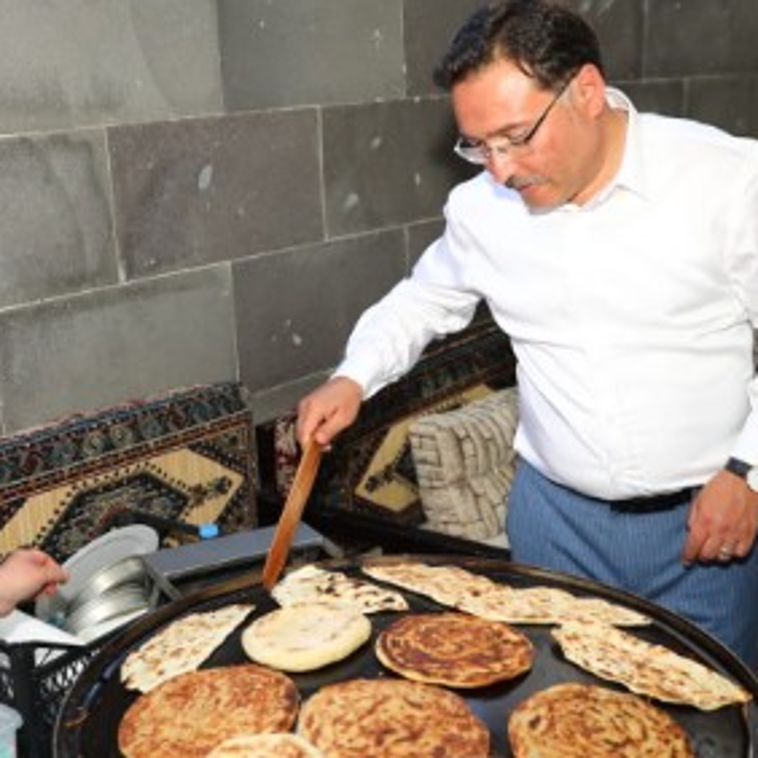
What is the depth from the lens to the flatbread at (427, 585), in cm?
197.9
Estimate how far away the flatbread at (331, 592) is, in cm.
197.2
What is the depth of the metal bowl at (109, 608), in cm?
227.5
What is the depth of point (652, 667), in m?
1.623
